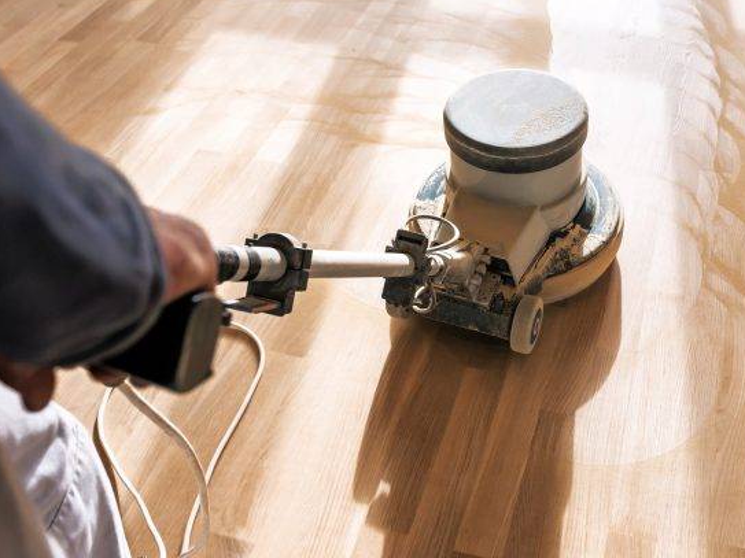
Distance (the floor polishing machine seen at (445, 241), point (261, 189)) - 2 ft
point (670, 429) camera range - 8 ft
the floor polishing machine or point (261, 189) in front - the floor polishing machine
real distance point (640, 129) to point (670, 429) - 3 ft
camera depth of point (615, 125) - 10 ft
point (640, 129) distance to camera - 10 ft
